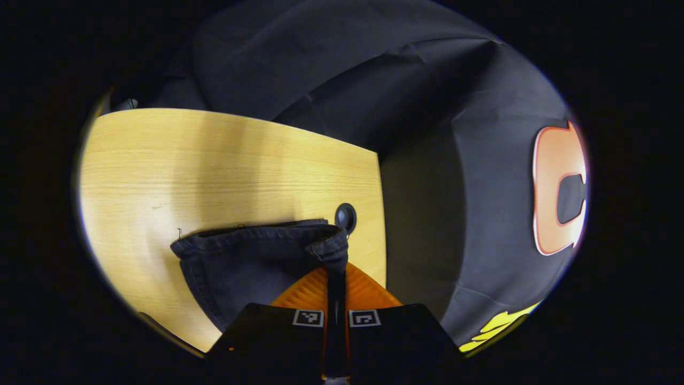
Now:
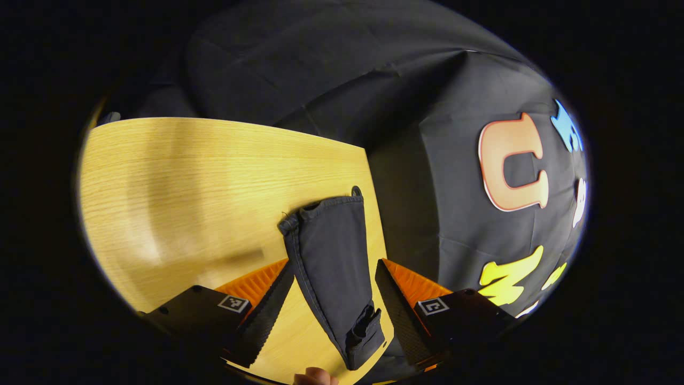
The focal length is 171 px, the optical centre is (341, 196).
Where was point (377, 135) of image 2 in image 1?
[394, 135]
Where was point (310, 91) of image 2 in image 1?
[314, 79]
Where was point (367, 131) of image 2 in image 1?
[383, 130]
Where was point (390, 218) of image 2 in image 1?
[399, 251]
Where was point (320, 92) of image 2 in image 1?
[325, 79]
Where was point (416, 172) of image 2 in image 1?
[443, 192]
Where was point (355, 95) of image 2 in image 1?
[368, 83]
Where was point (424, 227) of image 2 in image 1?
[440, 270]
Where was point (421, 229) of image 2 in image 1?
[436, 272]
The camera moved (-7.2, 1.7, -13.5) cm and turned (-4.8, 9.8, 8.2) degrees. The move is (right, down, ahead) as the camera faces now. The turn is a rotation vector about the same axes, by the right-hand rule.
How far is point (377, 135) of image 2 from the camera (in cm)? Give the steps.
Same point in image 1: (394, 135)
Lens distortion: too large to triangulate
Estimated depth ≈ 47.2 cm
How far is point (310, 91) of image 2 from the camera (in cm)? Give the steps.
Same point in image 1: (314, 79)
Lens distortion: too large to triangulate
Estimated depth ≈ 40.2 cm
